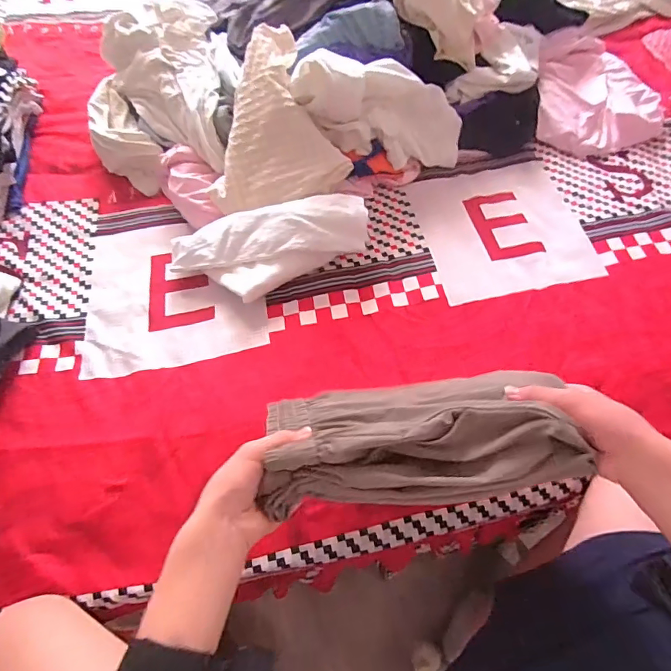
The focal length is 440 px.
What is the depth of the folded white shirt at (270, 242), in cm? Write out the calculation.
Edges: (186, 273), (356, 195)
Physical size ≈ 31.5 cm
Size in pixels = √((356 - 186)² + (273 - 195)²) = 187 px
Depth = focal length × physical size / size in pixels = 440 × 31.5 / 187 = 74.1 cm
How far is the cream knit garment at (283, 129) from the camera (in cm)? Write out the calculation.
Edges: (265, 24), (265, 207)
Physical size ≈ 32.2 cm
Size in pixels = 207 - 24 = 183 px
Depth = focal length × physical size / size in pixels = 440 × 32.2 / 183 = 77.4 cm
